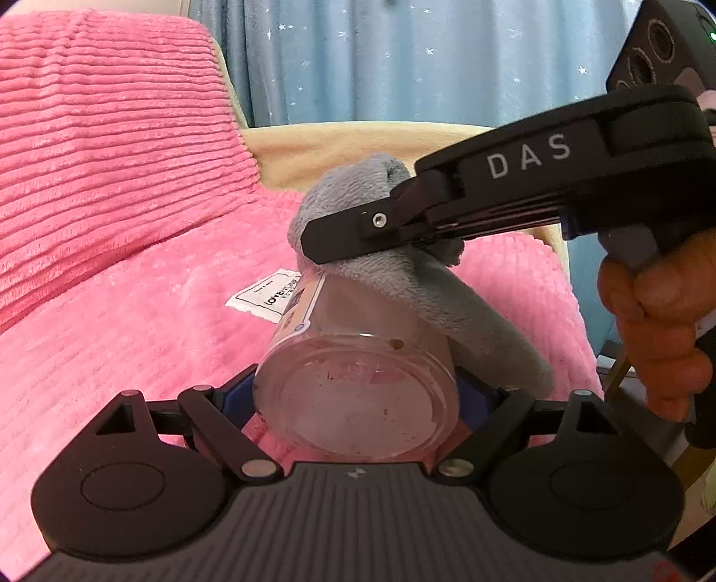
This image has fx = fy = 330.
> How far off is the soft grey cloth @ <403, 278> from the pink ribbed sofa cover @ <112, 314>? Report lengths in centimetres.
That's roughly 27.6 cm.
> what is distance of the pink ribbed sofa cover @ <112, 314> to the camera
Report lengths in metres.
0.245 m from the camera.
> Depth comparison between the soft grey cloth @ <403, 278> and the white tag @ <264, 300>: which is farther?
The farther one is the white tag.
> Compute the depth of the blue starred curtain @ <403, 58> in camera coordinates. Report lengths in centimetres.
I'd say 57.8 cm.
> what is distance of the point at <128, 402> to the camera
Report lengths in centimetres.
I'd say 7.8 cm.
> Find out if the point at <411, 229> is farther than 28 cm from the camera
Nope
